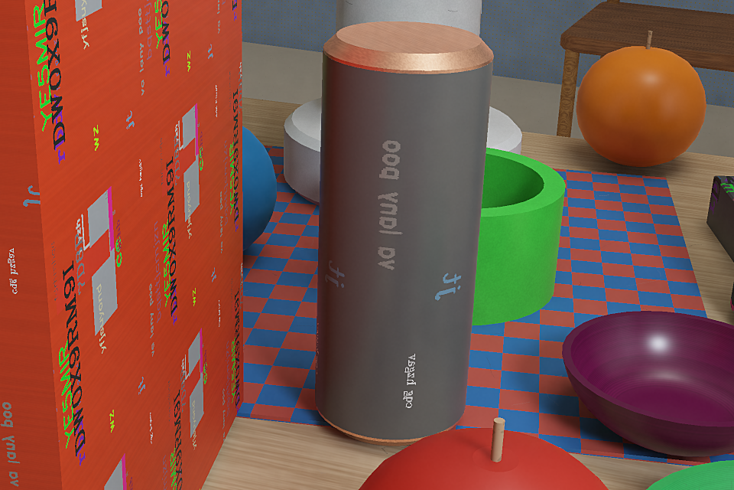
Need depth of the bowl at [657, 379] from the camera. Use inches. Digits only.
16.8
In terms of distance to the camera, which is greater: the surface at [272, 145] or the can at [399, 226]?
surface at [272, 145]
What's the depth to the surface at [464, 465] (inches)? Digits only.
10.3
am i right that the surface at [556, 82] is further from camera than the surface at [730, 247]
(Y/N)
Y
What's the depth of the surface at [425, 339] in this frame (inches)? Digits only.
14.6
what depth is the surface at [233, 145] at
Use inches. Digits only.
14.3
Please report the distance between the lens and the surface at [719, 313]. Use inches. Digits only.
19.6
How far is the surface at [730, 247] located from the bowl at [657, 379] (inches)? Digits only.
6.0
